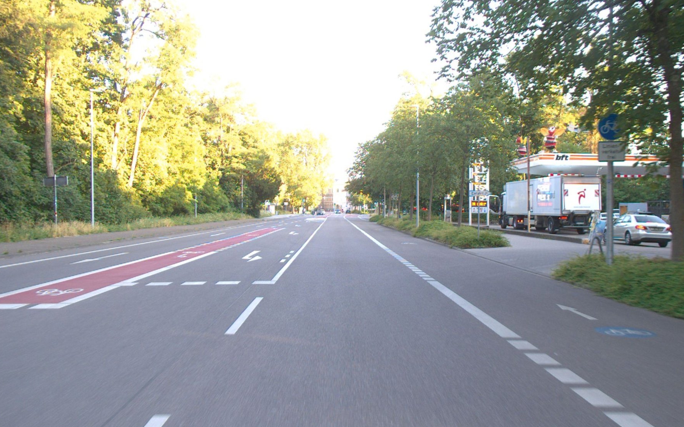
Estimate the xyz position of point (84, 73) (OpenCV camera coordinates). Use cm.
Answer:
(-2002, -1040, 4862)

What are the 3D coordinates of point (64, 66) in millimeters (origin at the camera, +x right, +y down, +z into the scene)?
(-17891, -9041, 40279)

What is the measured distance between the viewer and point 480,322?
28.3 feet

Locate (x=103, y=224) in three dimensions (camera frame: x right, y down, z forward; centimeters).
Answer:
(-1633, 71, 4288)

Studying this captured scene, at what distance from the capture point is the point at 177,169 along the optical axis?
6171cm

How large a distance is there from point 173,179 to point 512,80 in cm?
4953

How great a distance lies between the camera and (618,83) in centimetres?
1234

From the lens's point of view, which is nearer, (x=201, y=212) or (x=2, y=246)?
(x=2, y=246)

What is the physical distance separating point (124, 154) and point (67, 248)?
23.5 metres

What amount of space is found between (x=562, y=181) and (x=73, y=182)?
30829 millimetres

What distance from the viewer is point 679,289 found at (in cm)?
965

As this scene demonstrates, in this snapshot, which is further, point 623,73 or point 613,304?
point 623,73

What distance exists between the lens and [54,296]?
1119 centimetres

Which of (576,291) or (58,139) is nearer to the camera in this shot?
(576,291)

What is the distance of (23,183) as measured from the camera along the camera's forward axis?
106ft

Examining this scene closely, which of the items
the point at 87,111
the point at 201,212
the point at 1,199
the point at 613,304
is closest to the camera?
the point at 613,304

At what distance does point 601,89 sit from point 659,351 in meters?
6.22

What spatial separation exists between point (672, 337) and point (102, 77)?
1794 inches

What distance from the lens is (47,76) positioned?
36.5 m

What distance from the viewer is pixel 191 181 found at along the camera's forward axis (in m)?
63.1

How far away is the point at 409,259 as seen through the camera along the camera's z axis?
65.1 feet

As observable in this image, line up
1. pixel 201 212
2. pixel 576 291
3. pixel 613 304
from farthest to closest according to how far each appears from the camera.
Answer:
pixel 201 212, pixel 576 291, pixel 613 304

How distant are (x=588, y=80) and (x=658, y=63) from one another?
150 cm
